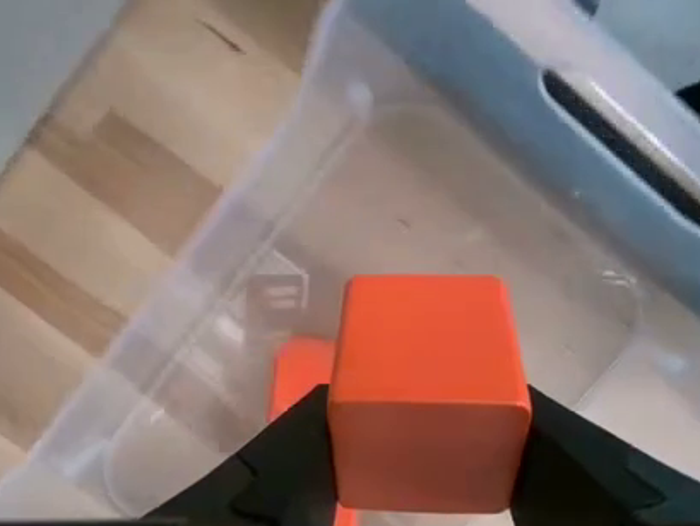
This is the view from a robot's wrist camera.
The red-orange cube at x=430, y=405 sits 8.2 cm from the camera.
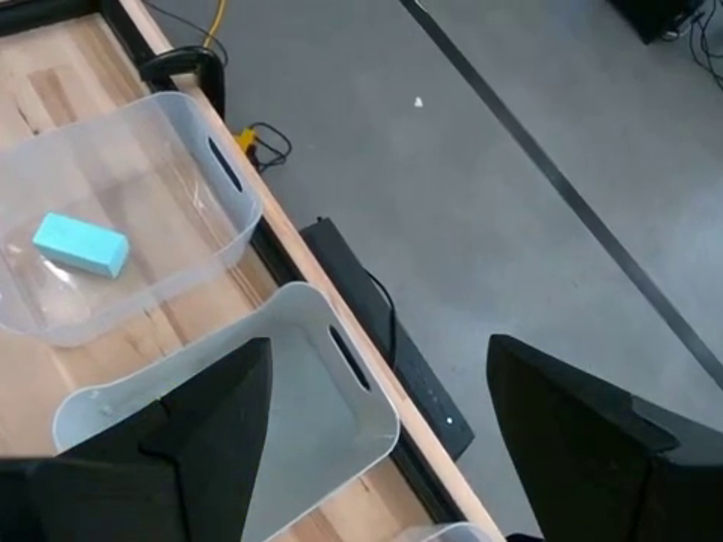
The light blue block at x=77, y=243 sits 38.4 cm from the camera.
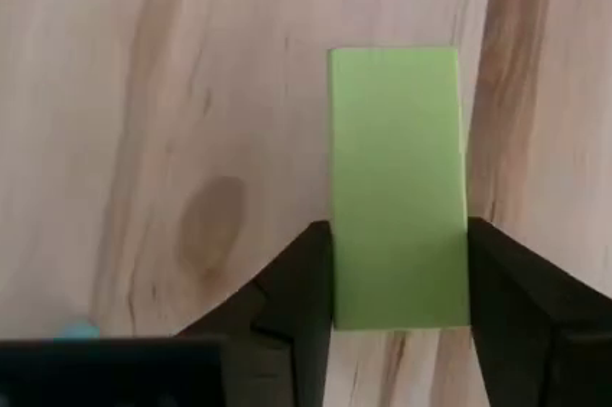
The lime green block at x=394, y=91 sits 10.1 cm from the camera.
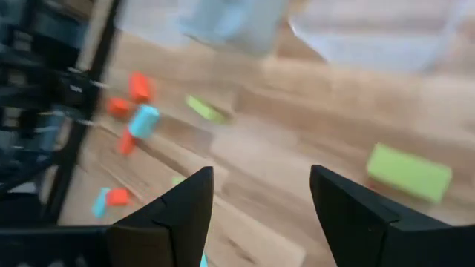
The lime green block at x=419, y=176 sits 21.0 cm from the camera.
